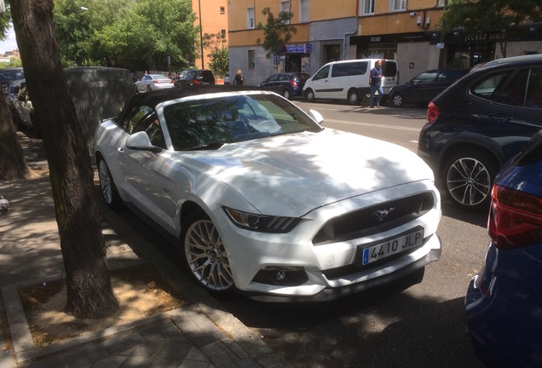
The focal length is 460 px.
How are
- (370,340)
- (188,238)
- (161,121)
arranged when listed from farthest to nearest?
1. (161,121)
2. (188,238)
3. (370,340)

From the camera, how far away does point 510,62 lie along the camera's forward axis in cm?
490

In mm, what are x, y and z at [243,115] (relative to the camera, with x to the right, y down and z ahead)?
(-278, -688, 4586)

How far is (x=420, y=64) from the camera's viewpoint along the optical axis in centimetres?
2538

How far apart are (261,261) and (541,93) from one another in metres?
3.51

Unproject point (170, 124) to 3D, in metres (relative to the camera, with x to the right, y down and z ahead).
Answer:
(-0.95, -0.56, 4.34)

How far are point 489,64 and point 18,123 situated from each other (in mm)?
14674

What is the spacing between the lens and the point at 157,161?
13.7 ft

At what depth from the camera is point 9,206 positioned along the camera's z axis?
6.04m

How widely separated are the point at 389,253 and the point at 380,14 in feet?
88.1

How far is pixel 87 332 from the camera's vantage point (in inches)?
122

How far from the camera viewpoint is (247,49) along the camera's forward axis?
130ft

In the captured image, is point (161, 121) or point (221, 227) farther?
point (161, 121)

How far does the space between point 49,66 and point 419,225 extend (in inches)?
108

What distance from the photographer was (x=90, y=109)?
886 centimetres

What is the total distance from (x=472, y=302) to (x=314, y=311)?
145 centimetres

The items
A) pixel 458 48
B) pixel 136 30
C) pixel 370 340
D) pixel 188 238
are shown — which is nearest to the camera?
pixel 370 340

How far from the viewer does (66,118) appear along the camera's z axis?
299 centimetres

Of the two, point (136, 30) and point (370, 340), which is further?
point (136, 30)

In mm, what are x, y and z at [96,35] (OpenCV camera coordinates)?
(-19883, -16966, 52188)

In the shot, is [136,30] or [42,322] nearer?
[42,322]

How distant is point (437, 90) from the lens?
17719 mm

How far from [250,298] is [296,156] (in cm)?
122
